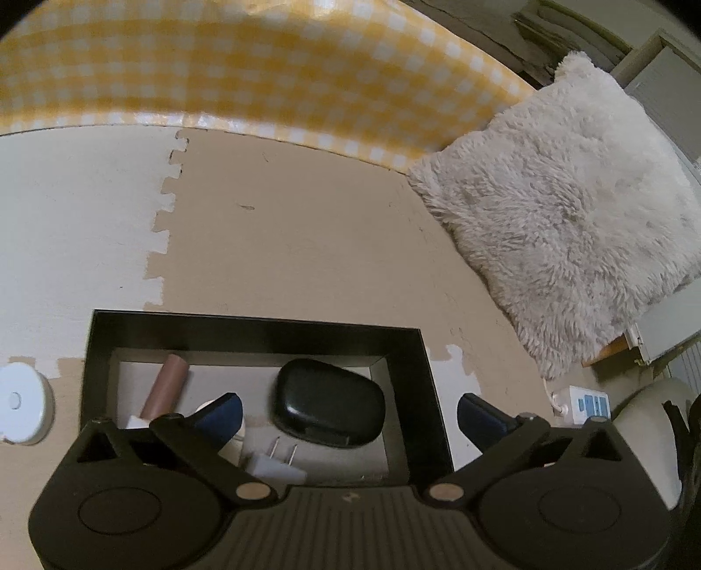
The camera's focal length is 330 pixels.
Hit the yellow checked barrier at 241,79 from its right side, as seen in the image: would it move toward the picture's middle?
no
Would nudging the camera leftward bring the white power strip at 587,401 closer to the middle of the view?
no
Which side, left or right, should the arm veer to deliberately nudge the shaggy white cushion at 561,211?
right
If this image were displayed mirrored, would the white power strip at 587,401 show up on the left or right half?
left
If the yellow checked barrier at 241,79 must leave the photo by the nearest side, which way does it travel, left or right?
left
